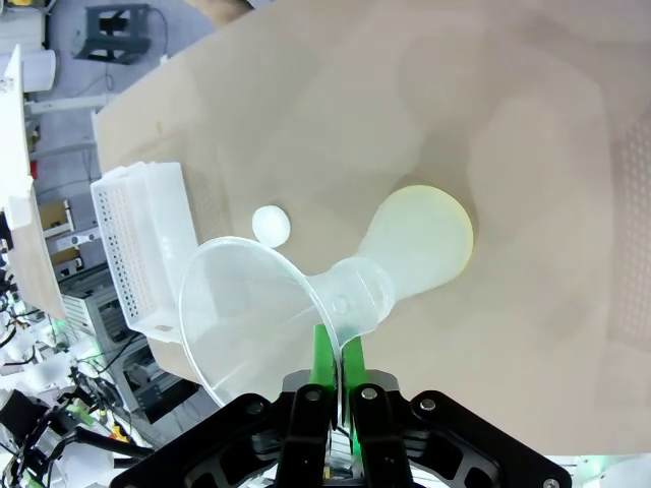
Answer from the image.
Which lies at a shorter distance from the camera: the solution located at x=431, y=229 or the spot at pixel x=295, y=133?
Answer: The solution located at x=431, y=229.
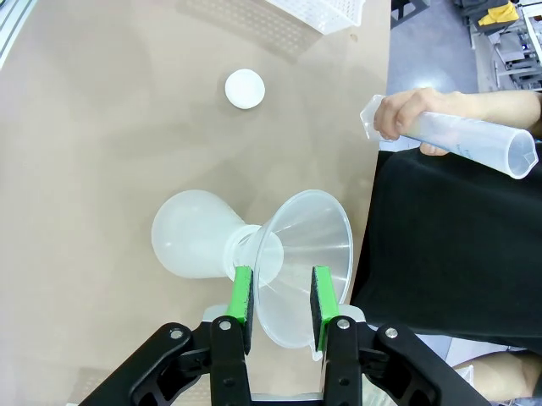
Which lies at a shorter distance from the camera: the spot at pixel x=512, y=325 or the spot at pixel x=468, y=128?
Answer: The spot at pixel x=468, y=128.
